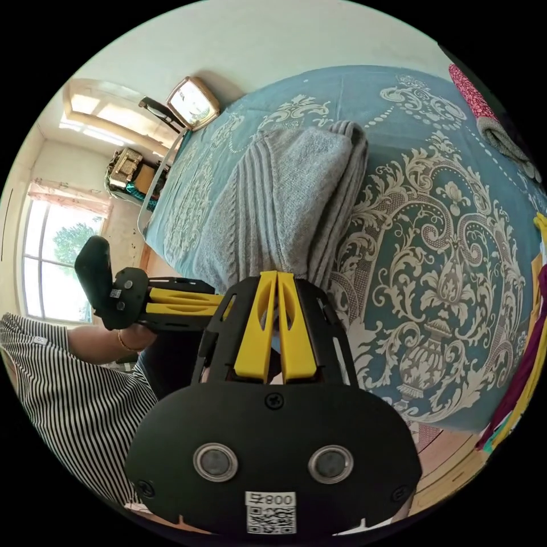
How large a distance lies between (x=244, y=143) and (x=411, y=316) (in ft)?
2.051

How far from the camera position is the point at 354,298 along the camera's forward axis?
0.204 metres

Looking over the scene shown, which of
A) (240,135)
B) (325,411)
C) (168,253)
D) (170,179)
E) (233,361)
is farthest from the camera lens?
(170,179)

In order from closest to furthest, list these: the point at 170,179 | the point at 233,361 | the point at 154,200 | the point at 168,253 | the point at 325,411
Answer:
the point at 325,411, the point at 233,361, the point at 168,253, the point at 170,179, the point at 154,200

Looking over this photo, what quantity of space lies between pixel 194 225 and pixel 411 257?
57.7 cm

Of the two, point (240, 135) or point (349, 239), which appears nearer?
point (349, 239)

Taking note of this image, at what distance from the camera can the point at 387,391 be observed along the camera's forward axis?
5.91 inches

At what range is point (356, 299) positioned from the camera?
20.2cm

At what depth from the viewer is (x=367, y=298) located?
0.636 ft

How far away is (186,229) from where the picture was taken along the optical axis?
0.515 meters

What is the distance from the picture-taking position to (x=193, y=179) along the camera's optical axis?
1.926 feet

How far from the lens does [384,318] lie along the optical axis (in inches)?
6.96

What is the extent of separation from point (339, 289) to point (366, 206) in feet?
0.443

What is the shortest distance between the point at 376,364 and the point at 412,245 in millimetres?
168

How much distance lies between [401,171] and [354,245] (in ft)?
0.524

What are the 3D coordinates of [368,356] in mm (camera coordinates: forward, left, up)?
(177, -125, -105)

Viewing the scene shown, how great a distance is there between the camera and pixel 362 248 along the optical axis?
0.685ft

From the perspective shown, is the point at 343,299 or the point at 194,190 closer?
the point at 343,299

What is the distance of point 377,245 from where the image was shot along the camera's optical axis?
7.71 inches

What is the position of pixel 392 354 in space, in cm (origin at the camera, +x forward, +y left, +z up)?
(16.1, -15.5, -10.0)

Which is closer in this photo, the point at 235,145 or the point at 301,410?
the point at 301,410

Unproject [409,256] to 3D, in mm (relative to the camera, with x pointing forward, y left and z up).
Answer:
(169, -182, 29)

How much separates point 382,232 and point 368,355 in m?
0.171
